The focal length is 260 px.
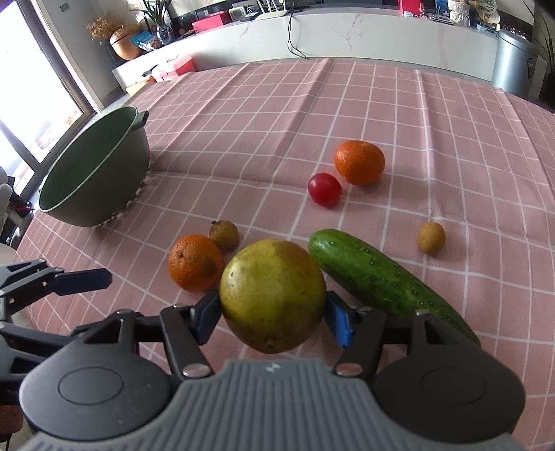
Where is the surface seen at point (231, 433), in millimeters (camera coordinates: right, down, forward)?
(-8, 37, 37)

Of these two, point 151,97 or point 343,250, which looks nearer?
point 343,250

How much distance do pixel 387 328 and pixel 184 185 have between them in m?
0.28

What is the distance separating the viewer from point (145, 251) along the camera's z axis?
0.26 m

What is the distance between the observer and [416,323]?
0.257ft

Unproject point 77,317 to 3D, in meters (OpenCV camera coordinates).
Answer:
(-0.235, 0.100, 0.232)

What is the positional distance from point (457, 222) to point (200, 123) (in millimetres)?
370

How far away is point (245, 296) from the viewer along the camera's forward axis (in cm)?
11.2

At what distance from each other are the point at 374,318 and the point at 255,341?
0.182 ft

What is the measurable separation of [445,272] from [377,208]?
0.271 ft

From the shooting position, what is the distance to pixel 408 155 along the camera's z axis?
245 millimetres

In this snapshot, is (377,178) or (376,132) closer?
(377,178)

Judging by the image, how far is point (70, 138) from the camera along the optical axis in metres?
1.86

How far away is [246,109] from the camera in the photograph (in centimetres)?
36.1

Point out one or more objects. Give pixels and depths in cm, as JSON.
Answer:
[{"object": "pink checked tablecloth", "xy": [434, 115], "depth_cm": 27.2}, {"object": "small brown fruit", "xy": [224, 235], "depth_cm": 21.7}, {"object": "tangerine", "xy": [359, 162], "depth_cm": 20.8}, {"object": "cherry tomato", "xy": [324, 190], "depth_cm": 22.1}, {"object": "green colander bowl", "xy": [104, 173], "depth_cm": 23.8}, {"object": "yellow-green round fruit", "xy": [273, 295], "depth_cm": 10.9}]

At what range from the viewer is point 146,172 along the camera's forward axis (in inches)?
12.39

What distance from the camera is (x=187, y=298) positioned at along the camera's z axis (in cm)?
21.5

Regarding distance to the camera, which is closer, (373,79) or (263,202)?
(263,202)
